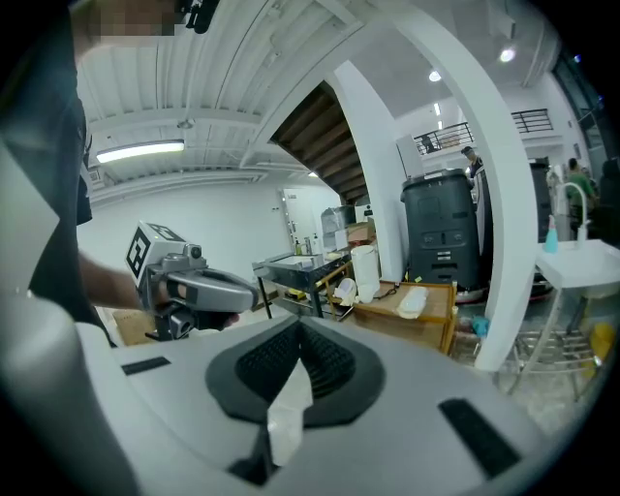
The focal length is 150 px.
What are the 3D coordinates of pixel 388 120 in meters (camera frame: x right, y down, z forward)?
(1.411, -2.096, 1.769)

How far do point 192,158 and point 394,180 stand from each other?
3.345 meters

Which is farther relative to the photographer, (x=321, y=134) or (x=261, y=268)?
(x=321, y=134)

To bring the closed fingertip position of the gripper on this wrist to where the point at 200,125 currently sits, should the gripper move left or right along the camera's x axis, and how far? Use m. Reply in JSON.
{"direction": "left", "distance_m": 1.466}

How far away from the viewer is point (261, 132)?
178.2cm

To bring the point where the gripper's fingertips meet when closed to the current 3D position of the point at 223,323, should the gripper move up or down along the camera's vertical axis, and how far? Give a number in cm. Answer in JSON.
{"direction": "down", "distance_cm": 5.3}

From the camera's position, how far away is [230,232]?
3061 mm

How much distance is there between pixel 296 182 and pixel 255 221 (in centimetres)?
176.7

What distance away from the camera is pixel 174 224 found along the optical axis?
7.876 feet

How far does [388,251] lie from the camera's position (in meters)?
1.124

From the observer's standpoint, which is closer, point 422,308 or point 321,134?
point 422,308

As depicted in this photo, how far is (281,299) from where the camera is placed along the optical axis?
1.711 meters

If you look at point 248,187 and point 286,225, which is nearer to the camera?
point 248,187

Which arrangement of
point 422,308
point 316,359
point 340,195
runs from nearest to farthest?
point 316,359, point 422,308, point 340,195

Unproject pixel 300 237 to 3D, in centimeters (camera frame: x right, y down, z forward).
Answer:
(-7.7, -26.7, 407.2)

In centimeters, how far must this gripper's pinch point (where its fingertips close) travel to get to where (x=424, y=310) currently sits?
71.0

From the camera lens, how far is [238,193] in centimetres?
321.3

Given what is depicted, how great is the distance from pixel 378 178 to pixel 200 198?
3326 mm

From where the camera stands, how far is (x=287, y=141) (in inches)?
89.05

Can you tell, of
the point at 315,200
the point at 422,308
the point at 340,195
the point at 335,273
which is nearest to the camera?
the point at 422,308

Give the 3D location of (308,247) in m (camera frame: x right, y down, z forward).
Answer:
(0.051, 0.001, 1.499)

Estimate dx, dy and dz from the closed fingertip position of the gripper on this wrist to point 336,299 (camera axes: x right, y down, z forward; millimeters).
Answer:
(210, 268, 751)

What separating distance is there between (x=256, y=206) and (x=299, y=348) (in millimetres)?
3700

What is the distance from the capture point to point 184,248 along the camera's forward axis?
0.182 meters

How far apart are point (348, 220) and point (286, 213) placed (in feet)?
6.450

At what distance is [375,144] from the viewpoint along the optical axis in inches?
45.25

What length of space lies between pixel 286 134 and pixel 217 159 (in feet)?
5.096
